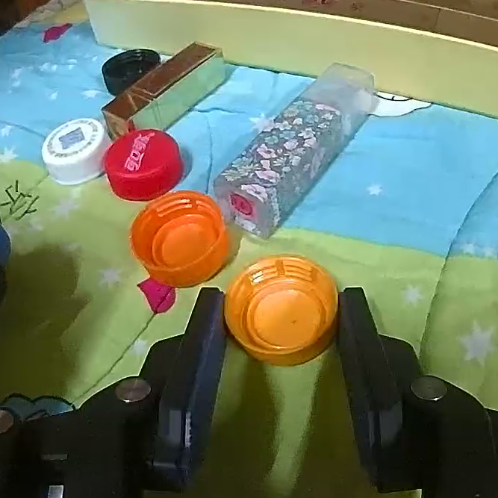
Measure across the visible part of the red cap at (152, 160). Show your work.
Physical size ≈ 2.9 cm
Edge pixels: (107, 179), (179, 149)
Size in pixels = √((179 - 107)² + (179 - 149)²) = 78 px
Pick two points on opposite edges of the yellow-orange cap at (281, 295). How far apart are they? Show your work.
Physical size ≈ 3.0 cm
Edge pixels: (277, 366), (284, 255)
Size in pixels = √((284 - 277)² + (366 - 255)²) = 111 px
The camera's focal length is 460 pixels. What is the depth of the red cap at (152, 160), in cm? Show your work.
Depth = focal length × physical size / size in pixels = 460 × 2.9 / 78 = 17.1 cm
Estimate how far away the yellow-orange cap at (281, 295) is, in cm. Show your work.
Depth = focal length × physical size / size in pixels = 460 × 3.0 / 111 = 12.4 cm
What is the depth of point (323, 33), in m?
0.192
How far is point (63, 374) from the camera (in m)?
0.118
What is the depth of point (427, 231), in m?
0.147
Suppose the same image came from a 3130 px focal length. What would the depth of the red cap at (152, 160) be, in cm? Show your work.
Depth = focal length × physical size / size in pixels = 3130 × 2.9 / 78 = 116.4 cm
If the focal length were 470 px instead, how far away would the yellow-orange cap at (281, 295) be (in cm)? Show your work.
Depth = focal length × physical size / size in pixels = 470 × 3.0 / 111 = 12.7 cm
